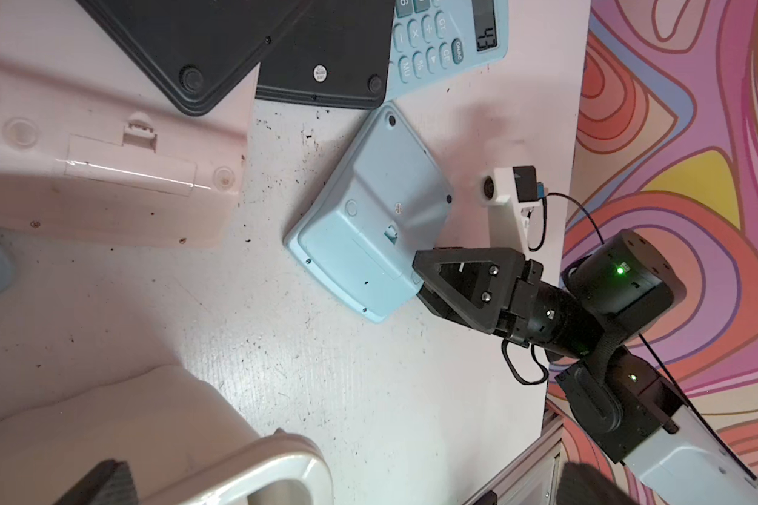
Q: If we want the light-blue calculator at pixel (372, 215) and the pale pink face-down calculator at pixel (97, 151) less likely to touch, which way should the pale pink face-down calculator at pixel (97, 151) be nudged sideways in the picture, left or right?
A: left
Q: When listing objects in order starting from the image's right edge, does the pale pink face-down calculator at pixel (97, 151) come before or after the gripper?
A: after
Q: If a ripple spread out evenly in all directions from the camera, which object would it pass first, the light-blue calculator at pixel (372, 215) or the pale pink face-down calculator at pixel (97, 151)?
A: the pale pink face-down calculator
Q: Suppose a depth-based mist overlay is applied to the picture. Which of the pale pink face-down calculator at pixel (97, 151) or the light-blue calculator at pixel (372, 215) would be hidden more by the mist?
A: the light-blue calculator
